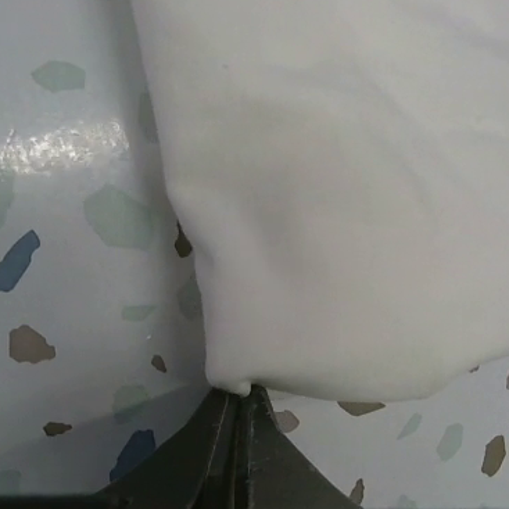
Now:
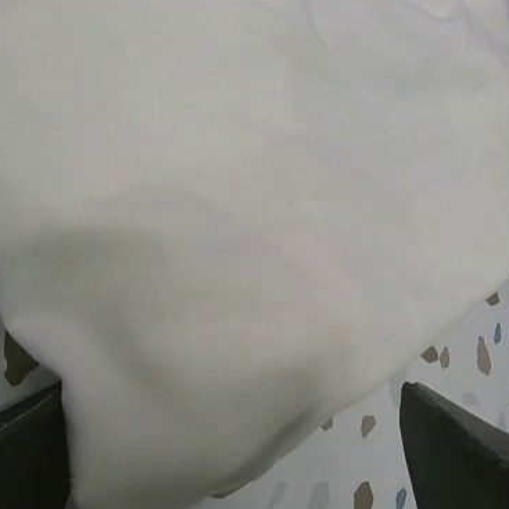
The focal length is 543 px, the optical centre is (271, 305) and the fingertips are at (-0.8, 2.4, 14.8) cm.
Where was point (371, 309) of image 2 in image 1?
out of view
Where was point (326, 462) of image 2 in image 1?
[465, 405]
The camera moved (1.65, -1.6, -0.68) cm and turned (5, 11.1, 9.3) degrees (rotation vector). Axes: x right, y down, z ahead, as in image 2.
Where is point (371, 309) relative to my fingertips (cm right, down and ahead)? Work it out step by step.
In image 1: out of view, so can't triangulate
Depth ≈ 20.3 cm
Right of the camera = (x - centre x) · depth / focal length = (371 - 271) · 20.3 / 543 = 3.7 cm
Down from the camera = (y - centre y) · depth / focal length = (309 - 305) · 20.3 / 543 = 0.1 cm
From the fingertips = (right, down, depth) - fingertips = (3.7, 0.1, 20.3) - (-0.8, 2.4, 14.8) = (4.5, -2.3, 5.5) cm
Between the fingers? no
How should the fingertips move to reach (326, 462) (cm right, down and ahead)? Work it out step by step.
In image 1: (465, 405)
Lens distortion: small
Without the rotation = (465, 405) rotated by (-5, -11.1, -9.3) degrees = (372, 425)
Parallax in x = 372 - 326 = 46 px
Pixels from centre = 372 - 271 = 101 px
Depth = (focal length · move right - pixels from centre · move ahead) / parallax = (543 · 1.65 - 101 · (-0.68)) / 46 = (895.95 - (-68.68)) / 46 = 964.63 / 46 = 21.0 cm
Right of the camera = (x - centre x) · depth / focal length = (326 - 271) · 21.0 / 543 = 2.1 cm
Down from the camera = (y - centre y) · depth / focal length = (462 - 305) · 21.0 / 543 = 6.1 cm
From the fingertips = (right, down, depth) - fingertips = (2.1, 6.1, 21.0) - (-0.8, 2.4, 14.8) = (2.9, 3.7, 6.2) cm
Between the fingers? no
